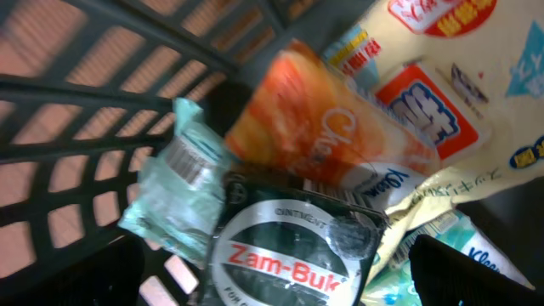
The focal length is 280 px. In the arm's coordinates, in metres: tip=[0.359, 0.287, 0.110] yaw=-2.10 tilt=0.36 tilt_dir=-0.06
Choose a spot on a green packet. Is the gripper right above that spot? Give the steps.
Green packet: pixel (295, 241)
Where the gripper would land: (275, 240)
Error right in the image: about 0.007 m
Error up in the image: about 0.000 m
Image right, in the arm's axes = (cos(yaw), sin(yaw)) = (cos(-2.10), sin(-2.10)) = (-0.505, -0.863)
Image up, in the arm's axes = (-sin(yaw), cos(yaw)) = (0.863, -0.505)
Move = error right * image right + error up * image up = 0.007 * (-0.505, -0.863) + 0.000 * (0.863, -0.505) = (-0.004, -0.006) m
Goal = tip + move = (0.359, 0.287) + (-0.004, -0.006) = (0.355, 0.281) m
Distance to move = sqrt((-0.004)^2 + (-0.006)^2) = 0.007 m
Lined up (within 0.02 m)? 0.007 < 0.02, so yes
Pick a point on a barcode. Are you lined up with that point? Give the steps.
Barcode: pixel (189, 165)
Where the gripper would land: (275, 240)
Error right in the image: about -0.048 m
Error up in the image: about 0.021 m
Image right, in the arm's axes = (cos(yaw), sin(yaw)) = (cos(-2.10), sin(-2.10)) = (-0.505, -0.863)
Image up, in the arm's axes = (-sin(yaw), cos(yaw)) = (0.863, -0.505)
Move = error right * image right + error up * image up = -0.048 * (-0.505, -0.863) + 0.021 * (0.863, -0.505) = (0.042, 0.031) m
Goal = tip + move = (0.359, 0.287) + (0.042, 0.031) = (0.401, 0.318) m
Distance to move = sqrt(0.042^2 + 0.031^2) = 0.052 m
Lined up (within 0.02 m)? 0.052 >= 0.02, so no
